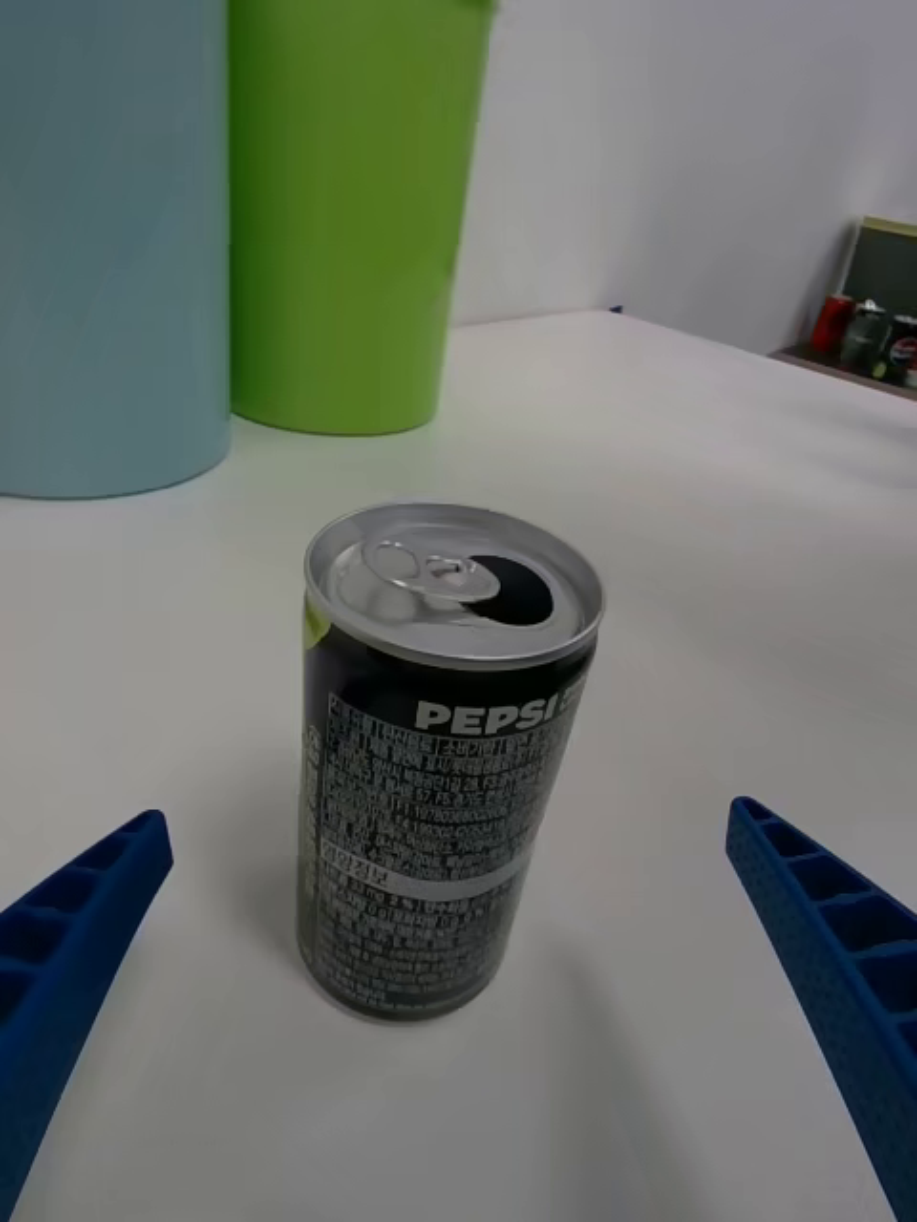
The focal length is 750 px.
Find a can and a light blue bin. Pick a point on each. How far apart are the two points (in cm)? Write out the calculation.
Can: at (444, 690), depth ~ 11.4 cm
Light blue bin: at (115, 319), depth ~ 31.6 cm
Difference in the image plane ~ 19.8 cm
Depth difference = 31.6 - 11.4 = 20.2 cm
Total distance = sqrt(difference in the image plane**2 + depth difference**2) = sqrt(19.8**2 + 20.2**2) = 28.3 cm
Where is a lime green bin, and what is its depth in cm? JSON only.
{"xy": [352, 159], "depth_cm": 37.2}
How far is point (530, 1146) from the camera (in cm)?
14.8
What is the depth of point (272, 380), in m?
0.436
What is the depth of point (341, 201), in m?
0.382
